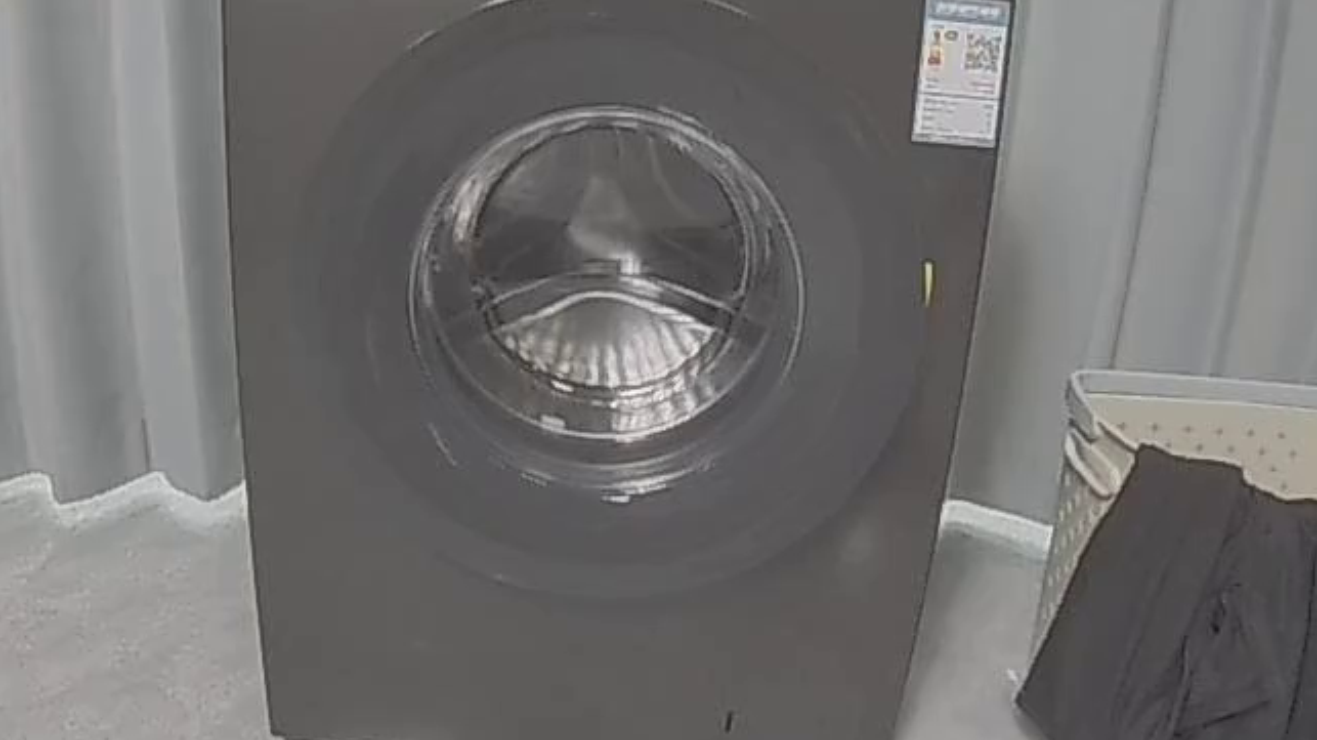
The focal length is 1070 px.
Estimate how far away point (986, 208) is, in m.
0.78
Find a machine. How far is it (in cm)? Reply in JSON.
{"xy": [613, 105], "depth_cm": 77.1}
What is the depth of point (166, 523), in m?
1.43
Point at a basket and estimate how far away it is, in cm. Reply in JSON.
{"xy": [1309, 443], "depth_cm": 105.4}
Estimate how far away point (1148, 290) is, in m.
1.40
